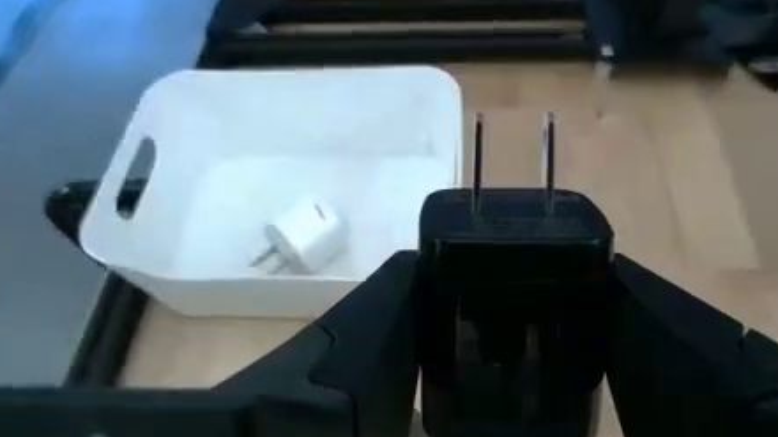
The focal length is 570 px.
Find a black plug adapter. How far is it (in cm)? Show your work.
Location: (515, 321)
Opposite edges: (418, 283), (607, 283)
Size in pixels = 607 − 418 = 189 px
Physical size ≈ 3.1 cm
Depth = focal length × physical size ÷ size in pixels = 570 × 3.1 ÷ 189 = 9.3 cm
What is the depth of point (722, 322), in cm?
7.6
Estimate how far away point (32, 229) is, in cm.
146.2
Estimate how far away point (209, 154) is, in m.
0.39
